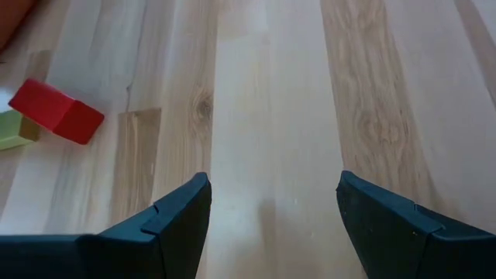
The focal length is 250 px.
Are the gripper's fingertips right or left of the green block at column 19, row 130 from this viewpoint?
right
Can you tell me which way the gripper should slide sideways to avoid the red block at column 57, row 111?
right
